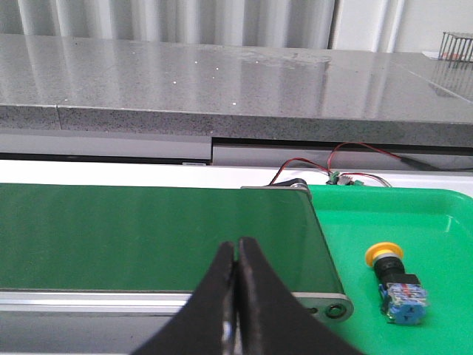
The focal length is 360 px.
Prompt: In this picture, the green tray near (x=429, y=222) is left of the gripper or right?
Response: For the green tray near (x=429, y=222), it's right.

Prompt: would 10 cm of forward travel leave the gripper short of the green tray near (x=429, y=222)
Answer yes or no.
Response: Yes

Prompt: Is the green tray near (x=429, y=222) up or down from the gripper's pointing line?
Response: Move the gripper down.

